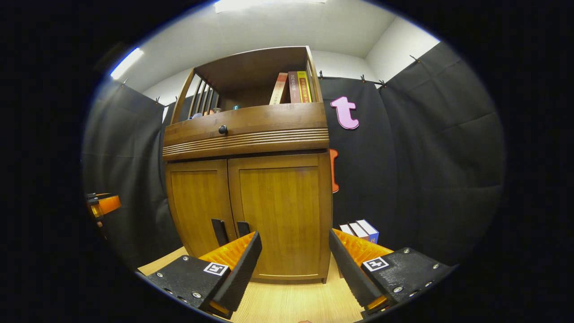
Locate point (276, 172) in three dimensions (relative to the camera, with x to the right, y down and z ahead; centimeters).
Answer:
(-3.1, 2.6, 39.7)

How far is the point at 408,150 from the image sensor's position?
0.747 meters

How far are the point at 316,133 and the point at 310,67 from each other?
0.373 metres

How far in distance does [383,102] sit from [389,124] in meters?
0.250

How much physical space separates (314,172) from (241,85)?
83.3cm

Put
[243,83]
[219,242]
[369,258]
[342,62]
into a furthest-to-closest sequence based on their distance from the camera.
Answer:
1. [342,62]
2. [243,83]
3. [219,242]
4. [369,258]

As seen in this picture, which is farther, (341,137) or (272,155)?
(341,137)

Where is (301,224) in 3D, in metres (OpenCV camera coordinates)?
(0.040, 0.197, 0.387)

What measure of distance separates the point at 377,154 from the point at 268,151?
2.822 feet

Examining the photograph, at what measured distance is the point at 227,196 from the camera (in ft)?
1.326

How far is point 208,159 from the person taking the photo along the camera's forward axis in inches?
15.97

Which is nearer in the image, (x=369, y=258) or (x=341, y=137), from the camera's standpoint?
(x=369, y=258)

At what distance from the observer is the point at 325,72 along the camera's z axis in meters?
1.055

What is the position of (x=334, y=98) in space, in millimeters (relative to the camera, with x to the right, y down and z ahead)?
(364, -592, 980)

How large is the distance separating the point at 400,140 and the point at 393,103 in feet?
1.224

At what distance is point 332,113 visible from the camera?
0.966 m

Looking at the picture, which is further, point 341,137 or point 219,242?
point 341,137

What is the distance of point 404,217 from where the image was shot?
2.304ft

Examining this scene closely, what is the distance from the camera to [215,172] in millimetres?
406

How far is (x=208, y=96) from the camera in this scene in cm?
78.6

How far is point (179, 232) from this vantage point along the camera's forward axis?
0.400 metres

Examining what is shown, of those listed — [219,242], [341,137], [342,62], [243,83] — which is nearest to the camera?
[219,242]

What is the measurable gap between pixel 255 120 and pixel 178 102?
0.429 m
